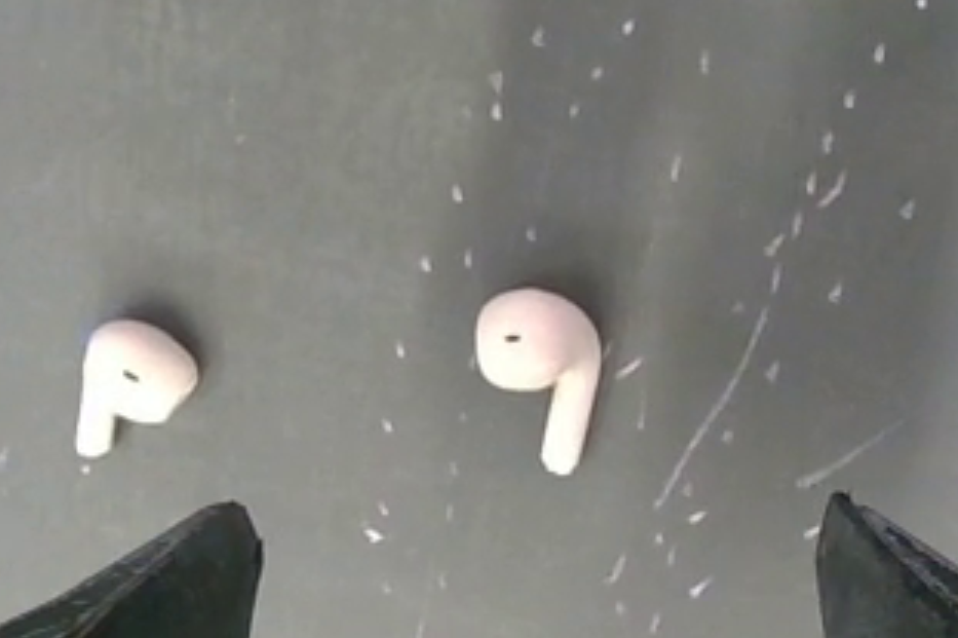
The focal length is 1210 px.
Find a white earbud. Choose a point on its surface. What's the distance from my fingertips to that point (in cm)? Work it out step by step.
Where the fingertips would meet: pixel (536, 528), depth ≈ 14.9 cm
White earbud: pixel (537, 340), depth ≈ 17.6 cm
Ahead = object depth - fingertip depth = 17.6 - 14.9 = 2.7 cm
Right of the fingertips ≈ 0.0 cm
Down from the fingertips ≈ -2.4 cm
Total distance = √(ahead² + right² + down²) = √(2.7² + 0.0² + (-2.4)²) = 3.6 cm
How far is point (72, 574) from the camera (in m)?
0.230
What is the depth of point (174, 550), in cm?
12.2
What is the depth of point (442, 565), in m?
0.211
